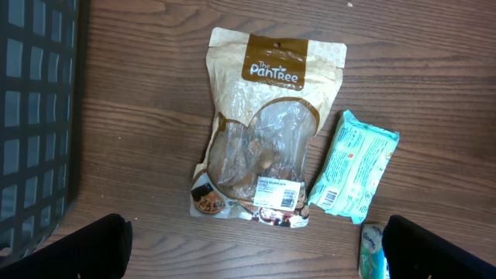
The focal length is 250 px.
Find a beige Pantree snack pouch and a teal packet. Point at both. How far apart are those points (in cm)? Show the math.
Beige Pantree snack pouch: pixel (276, 76), depth ≈ 28.0 cm
Teal packet: pixel (364, 143), depth ≈ 29.2 cm
Offset in the image plane ≈ 12.9 cm
Depth offset = 29.2 - 28.0 = 1.2 cm
Distance = √(offset in the image plane² + depth offset²) = √(12.9² + 1.2²) = 13.0 cm
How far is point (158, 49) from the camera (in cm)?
30.1
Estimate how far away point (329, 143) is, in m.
0.321
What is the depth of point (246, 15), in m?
0.300
